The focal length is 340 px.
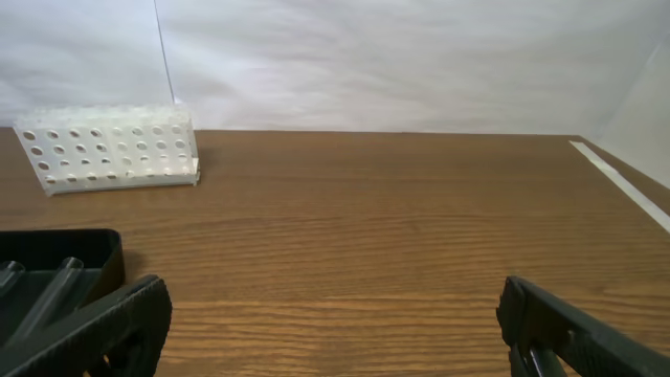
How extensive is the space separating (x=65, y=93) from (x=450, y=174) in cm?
63.6

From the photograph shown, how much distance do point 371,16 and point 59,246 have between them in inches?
19.67

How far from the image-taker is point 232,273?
1.099ft

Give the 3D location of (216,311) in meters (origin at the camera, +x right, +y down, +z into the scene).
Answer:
(-0.102, 0.104, 0.296)

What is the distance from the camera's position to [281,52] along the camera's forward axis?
55.2cm

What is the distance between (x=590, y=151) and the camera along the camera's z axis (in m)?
0.622

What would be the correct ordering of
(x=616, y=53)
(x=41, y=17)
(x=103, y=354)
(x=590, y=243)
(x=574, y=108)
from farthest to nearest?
(x=574, y=108), (x=616, y=53), (x=41, y=17), (x=590, y=243), (x=103, y=354)

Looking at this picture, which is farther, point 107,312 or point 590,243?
point 590,243

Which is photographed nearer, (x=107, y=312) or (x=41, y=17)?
(x=107, y=312)

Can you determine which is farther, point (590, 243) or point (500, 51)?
point (500, 51)

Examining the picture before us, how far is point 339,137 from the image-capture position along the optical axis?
2.019 feet

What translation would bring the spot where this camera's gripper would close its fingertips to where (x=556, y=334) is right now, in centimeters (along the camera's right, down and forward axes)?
(4.8, 0.1, -2.5)

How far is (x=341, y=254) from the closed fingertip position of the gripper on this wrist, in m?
0.267

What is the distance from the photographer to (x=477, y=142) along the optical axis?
63.1 centimetres

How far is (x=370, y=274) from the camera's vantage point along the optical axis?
1.125 feet

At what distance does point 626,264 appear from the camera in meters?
0.375

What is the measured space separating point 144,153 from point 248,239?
18.2cm

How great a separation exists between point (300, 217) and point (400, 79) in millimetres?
325

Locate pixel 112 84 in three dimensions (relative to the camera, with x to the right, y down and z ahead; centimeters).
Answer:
(-36.2, -17.6, 55.7)

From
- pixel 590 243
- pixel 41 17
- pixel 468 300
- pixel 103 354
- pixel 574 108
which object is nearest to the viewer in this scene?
pixel 103 354

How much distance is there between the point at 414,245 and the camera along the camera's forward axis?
0.383 metres

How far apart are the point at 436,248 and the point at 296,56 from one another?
377mm

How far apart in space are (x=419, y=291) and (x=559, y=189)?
1.070 ft

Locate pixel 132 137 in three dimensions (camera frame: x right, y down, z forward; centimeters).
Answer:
(-24.4, -6.6, 41.4)

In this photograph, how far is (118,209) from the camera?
0.409 m

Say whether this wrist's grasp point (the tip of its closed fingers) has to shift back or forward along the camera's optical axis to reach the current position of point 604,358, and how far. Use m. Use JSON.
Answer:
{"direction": "back", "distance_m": 0.037}

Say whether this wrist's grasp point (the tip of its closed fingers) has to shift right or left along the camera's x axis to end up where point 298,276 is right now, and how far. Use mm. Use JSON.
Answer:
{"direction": "left", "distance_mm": 34}
